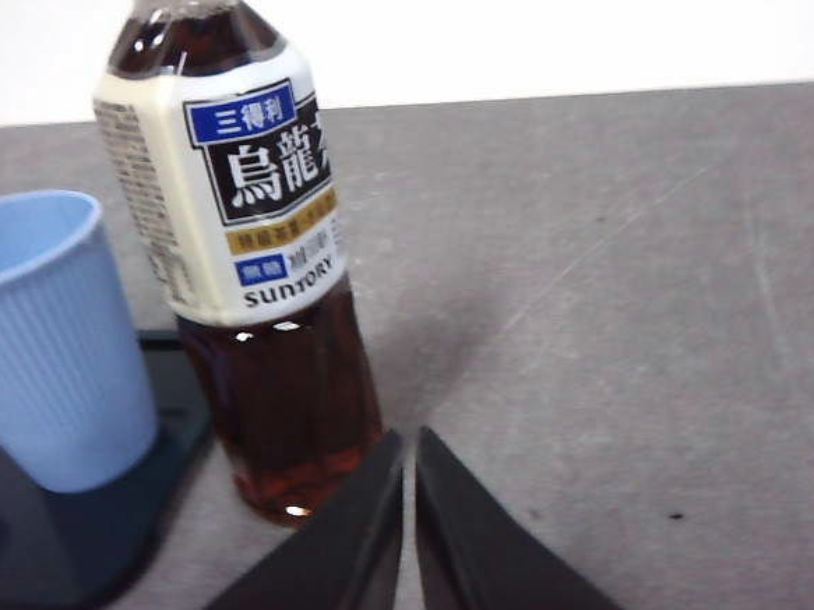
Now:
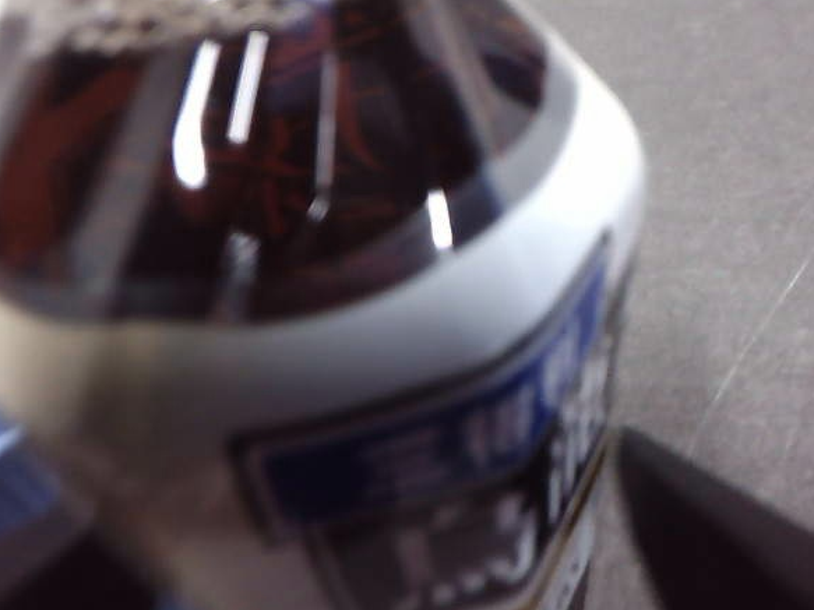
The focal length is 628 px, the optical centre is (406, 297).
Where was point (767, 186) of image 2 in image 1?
[565, 219]
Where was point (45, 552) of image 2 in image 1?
on the gripper
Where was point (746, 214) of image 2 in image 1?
[548, 234]
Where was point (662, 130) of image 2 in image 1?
[505, 189]
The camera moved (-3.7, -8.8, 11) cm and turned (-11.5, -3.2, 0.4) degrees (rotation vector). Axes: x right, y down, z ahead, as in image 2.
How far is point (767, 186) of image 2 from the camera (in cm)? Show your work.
Match in image 1: (565, 219)
Lens distortion: small
Corrected for the turn = (565, 219) rotated by (11.5, 3.2, -0.4) degrees = (611, 82)
Parallax in x = 611 - 767 = -156 px
Pixels from centre = 611 - 406 = 205 px
Depth = (focal length * move right - pixels from centre * move ahead) / parallax = (628 * (-3.7) - 205 * 11) / (-156) = (-2323.6 - 2255) / (-156) = -4578.6 / (-156) = 29.4 cm
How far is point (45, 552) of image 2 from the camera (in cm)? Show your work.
Match in image 1: it moves with the camera, so can't triangulate
Estimated depth ≈ 8.0 cm
